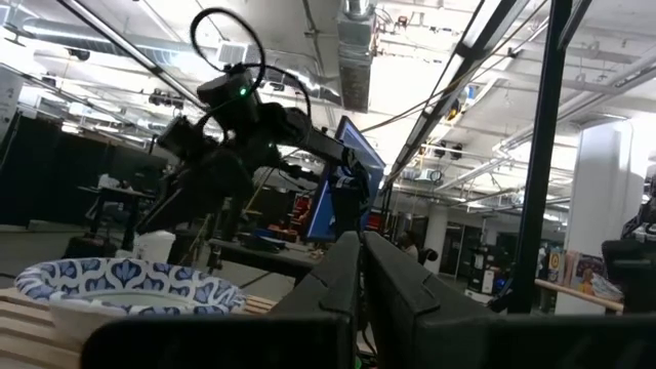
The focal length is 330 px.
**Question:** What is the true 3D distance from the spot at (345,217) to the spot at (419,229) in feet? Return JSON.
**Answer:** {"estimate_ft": 13.5}

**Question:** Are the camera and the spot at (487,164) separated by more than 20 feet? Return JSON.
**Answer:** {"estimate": false}

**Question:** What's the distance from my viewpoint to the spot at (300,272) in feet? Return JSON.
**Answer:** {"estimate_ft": 4.0}

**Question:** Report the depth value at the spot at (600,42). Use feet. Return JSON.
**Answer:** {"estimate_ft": 8.1}

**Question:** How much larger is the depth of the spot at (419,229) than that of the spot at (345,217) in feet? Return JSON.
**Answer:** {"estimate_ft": 12.8}

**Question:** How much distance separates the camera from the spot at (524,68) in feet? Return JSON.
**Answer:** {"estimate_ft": 9.5}

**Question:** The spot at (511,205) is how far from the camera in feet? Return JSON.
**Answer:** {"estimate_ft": 15.1}

